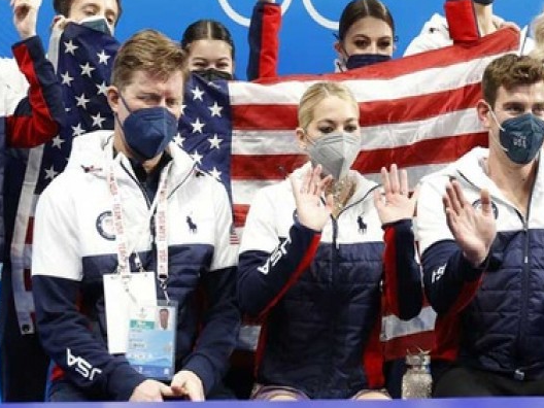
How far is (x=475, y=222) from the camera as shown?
402cm

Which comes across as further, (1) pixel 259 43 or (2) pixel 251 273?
(1) pixel 259 43

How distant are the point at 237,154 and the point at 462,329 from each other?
1222 millimetres

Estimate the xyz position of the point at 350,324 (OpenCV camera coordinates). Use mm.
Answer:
(268, 408, 4395)

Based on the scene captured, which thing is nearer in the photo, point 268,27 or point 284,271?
point 284,271

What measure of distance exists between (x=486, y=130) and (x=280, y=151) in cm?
81

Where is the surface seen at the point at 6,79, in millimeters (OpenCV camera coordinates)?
(-1035, -484, 5037)

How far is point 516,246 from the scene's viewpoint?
4317 millimetres

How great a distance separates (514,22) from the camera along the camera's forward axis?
21.7 feet

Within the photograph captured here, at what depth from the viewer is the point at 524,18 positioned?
6.62 m

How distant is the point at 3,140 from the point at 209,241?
94 cm

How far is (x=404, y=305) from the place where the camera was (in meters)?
4.35

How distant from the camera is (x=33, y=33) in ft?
15.4

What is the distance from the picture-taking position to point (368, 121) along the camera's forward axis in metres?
5.10

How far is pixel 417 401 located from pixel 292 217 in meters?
1.37

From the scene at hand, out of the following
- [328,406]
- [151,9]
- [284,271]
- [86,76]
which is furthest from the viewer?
[151,9]

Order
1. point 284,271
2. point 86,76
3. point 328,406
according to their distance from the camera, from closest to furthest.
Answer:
1. point 328,406
2. point 284,271
3. point 86,76

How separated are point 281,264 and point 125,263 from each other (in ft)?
1.67

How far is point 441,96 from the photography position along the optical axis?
5.11m

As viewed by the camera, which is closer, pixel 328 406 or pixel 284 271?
pixel 328 406

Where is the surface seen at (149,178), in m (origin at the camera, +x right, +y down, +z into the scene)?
(-0.42, -0.09, 4.40)

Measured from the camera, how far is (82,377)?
13.4 ft

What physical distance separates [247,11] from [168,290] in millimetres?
2569
